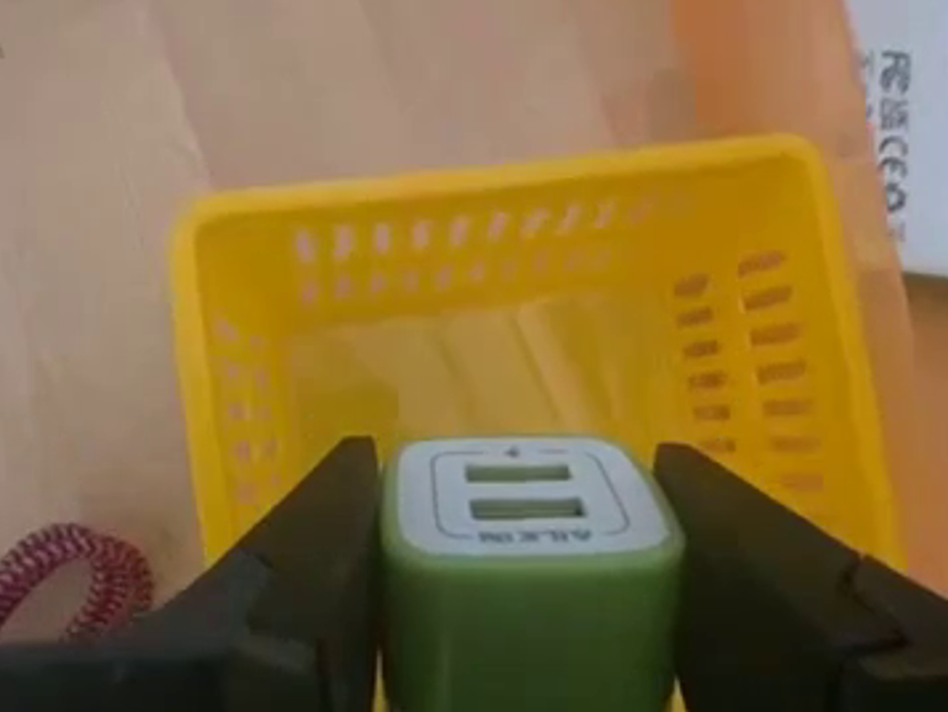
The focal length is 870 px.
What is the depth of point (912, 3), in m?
0.203
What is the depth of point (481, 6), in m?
0.204
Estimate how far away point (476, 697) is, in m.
0.084
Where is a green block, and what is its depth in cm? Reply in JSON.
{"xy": [532, 535], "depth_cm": 8.5}
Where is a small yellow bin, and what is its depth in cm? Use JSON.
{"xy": [590, 293], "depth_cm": 19.8}
